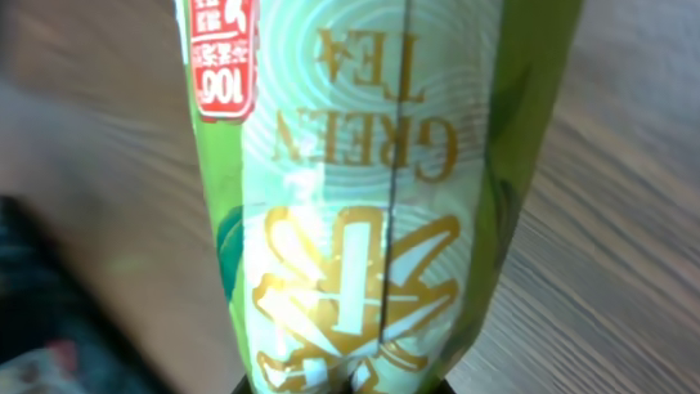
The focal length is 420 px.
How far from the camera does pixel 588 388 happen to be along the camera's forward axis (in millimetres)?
205

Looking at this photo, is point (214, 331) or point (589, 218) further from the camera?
point (214, 331)

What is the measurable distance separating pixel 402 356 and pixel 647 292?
0.18m

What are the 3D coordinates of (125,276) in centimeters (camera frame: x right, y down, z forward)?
(-20.9, 7.4, 38.5)

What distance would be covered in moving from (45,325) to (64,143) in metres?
0.17

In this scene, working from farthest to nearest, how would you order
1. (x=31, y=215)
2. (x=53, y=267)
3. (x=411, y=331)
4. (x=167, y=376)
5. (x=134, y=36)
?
1. (x=31, y=215)
2. (x=53, y=267)
3. (x=167, y=376)
4. (x=134, y=36)
5. (x=411, y=331)

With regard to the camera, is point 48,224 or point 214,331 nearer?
point 214,331

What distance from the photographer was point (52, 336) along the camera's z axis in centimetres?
40.0

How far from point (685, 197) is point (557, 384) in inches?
4.22

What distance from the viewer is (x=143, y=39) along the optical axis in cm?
31.4

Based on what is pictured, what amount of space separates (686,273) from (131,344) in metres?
0.43

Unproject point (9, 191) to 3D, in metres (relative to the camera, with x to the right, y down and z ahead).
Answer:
(-0.395, -0.007, 0.473)

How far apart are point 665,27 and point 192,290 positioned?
341mm

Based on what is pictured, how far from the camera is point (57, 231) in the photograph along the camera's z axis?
43.5 centimetres

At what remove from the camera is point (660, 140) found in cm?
17.3

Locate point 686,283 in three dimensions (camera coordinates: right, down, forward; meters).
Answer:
(0.143, 0.037, 0.178)

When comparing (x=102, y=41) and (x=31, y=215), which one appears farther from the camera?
(x=31, y=215)

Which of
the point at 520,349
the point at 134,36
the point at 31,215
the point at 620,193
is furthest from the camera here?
the point at 31,215

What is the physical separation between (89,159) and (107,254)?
92 millimetres

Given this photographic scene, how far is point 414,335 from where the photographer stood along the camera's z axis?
6.1 centimetres

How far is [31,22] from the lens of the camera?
388 millimetres

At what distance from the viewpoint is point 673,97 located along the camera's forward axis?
0.17 m

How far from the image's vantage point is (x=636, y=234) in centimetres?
18.4
